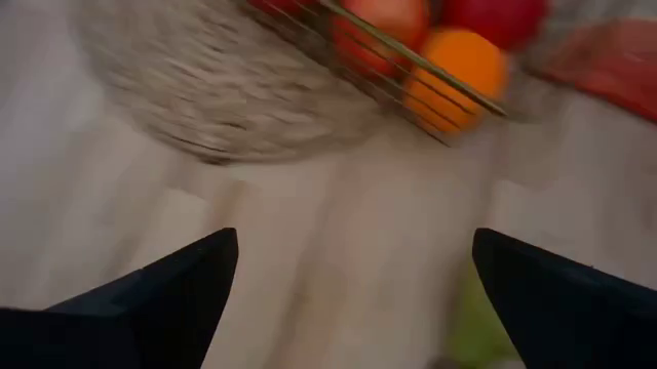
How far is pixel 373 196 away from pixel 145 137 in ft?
0.702

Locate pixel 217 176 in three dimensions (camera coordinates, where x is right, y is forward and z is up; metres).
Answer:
(-0.102, 0.299, 0.010)

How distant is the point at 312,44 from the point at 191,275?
0.282 m

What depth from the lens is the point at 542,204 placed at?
29.4 centimetres

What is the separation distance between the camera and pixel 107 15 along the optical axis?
0.317 m

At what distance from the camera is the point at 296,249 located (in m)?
0.286

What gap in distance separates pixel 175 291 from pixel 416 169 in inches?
10.09

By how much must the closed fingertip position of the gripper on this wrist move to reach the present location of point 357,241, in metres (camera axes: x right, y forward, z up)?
(0.013, 0.177, -0.027)

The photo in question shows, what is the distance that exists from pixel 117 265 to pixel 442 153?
11.77 inches

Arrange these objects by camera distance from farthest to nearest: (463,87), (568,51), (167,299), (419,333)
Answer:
(568,51) > (419,333) > (463,87) > (167,299)

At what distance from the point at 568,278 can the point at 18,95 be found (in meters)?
0.429

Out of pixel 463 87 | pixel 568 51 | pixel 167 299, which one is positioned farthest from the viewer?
pixel 568 51

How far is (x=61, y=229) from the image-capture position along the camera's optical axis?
0.923 feet

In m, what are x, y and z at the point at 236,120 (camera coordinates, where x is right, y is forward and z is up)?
(-0.084, 0.295, 0.060)

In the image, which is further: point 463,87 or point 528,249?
point 463,87

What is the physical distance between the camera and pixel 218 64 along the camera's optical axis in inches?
12.07

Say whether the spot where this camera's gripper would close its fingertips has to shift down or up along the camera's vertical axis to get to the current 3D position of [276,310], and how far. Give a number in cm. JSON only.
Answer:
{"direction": "down", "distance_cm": 8.3}

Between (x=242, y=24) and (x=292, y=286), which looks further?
(x=242, y=24)

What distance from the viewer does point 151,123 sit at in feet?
0.971

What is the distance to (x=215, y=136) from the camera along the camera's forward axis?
29.2cm

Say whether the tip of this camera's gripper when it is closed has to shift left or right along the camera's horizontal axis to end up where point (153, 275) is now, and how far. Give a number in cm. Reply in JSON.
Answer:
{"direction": "left", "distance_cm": 4.8}

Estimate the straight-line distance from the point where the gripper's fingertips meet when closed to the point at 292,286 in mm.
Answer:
186

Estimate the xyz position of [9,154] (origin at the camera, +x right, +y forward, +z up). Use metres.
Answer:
(-0.287, 0.294, 0.030)

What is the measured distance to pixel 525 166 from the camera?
302 mm

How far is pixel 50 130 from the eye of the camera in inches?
11.87

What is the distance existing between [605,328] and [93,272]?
331mm
